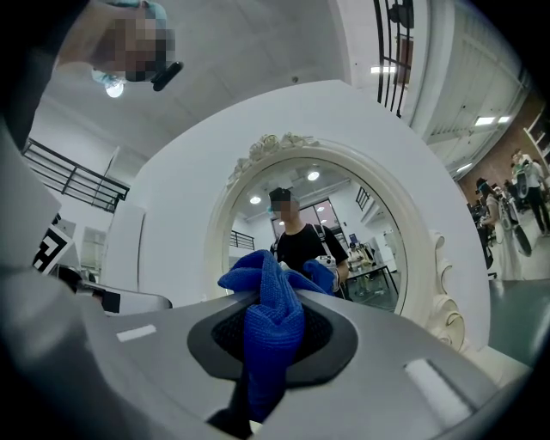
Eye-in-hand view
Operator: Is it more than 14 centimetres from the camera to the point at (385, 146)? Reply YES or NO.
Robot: YES
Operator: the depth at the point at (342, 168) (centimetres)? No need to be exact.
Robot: 29
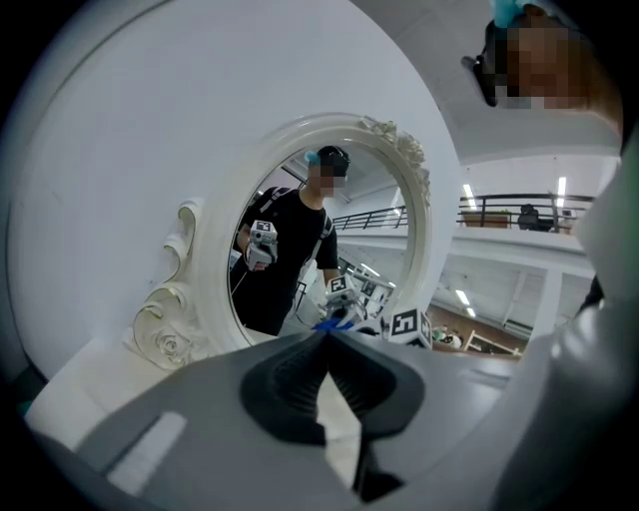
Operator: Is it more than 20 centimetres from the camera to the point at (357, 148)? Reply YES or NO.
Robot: YES
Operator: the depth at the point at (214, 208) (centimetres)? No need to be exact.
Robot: 18
